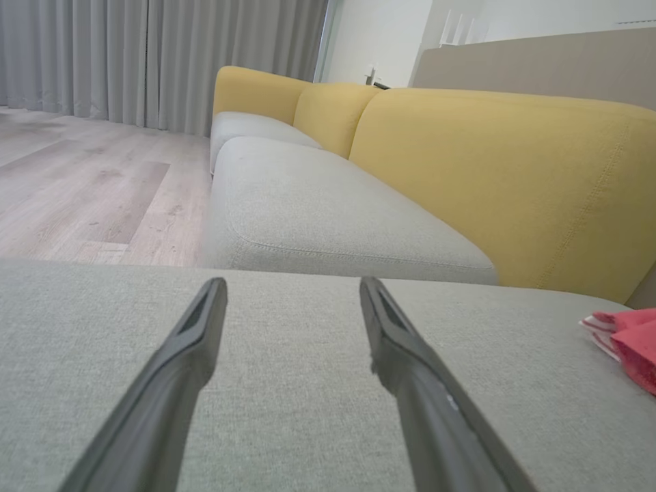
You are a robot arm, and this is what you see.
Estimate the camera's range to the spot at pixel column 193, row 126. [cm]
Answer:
Around 322.6 cm.
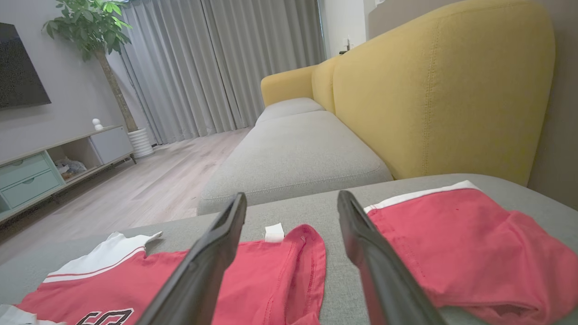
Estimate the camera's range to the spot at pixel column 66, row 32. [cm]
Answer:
Around 243.1 cm.
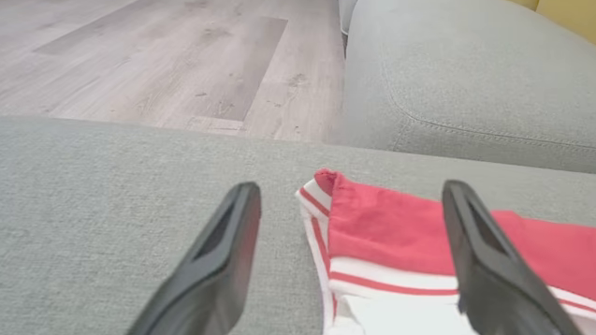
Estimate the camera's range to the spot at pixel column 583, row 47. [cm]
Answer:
Around 88.3 cm.
